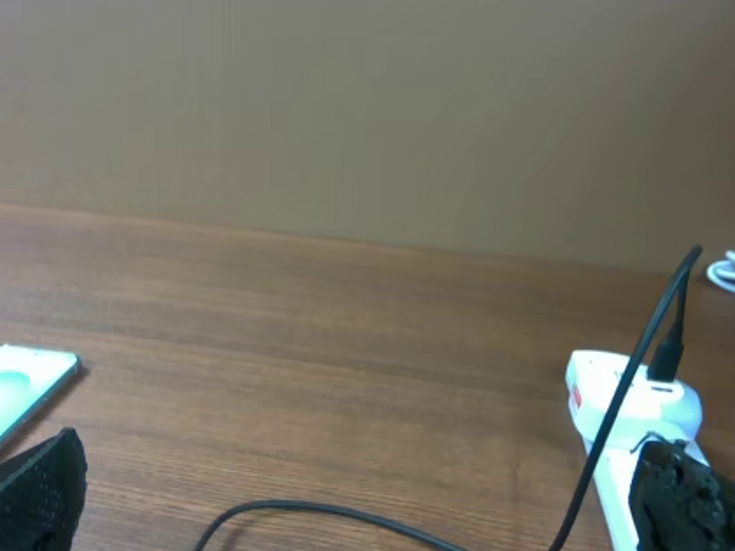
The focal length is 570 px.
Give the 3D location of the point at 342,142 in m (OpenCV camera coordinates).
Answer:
(-0.027, -0.140, 0.594)

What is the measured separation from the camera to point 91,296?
1.623 feet

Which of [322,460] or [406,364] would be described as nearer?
[322,460]

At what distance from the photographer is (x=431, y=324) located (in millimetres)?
493

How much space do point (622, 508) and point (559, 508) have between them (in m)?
0.035

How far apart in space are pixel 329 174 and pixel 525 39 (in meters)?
0.236

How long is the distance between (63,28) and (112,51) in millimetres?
54

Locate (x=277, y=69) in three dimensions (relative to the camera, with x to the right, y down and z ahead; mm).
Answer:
(-91, -209, 567)

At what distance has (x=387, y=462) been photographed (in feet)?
1.145

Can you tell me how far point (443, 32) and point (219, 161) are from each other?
272 mm

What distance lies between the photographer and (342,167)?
0.606 m

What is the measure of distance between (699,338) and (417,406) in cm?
28.0

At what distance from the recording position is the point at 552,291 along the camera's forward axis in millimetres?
566

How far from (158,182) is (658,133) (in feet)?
1.745

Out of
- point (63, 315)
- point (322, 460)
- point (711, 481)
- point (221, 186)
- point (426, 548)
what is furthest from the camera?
point (221, 186)

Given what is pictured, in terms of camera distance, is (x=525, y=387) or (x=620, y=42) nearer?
(x=525, y=387)

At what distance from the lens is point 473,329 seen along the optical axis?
0.492 meters

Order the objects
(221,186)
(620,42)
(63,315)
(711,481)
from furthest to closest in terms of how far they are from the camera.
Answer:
(221,186), (620,42), (63,315), (711,481)

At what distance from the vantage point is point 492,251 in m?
0.630

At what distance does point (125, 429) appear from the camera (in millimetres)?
356

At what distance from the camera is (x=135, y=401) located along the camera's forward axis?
380 millimetres

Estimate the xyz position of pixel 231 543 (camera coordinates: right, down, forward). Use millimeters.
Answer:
(-70, 137, 292)

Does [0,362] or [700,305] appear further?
[700,305]
